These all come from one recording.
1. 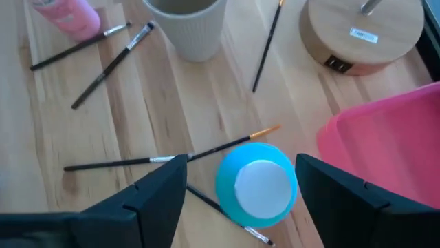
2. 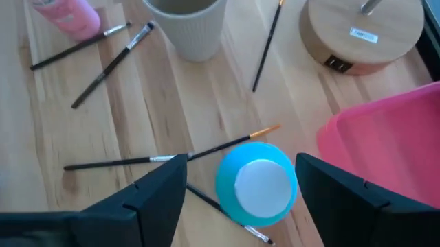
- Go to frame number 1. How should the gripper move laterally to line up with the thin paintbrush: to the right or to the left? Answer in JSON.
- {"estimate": "left"}
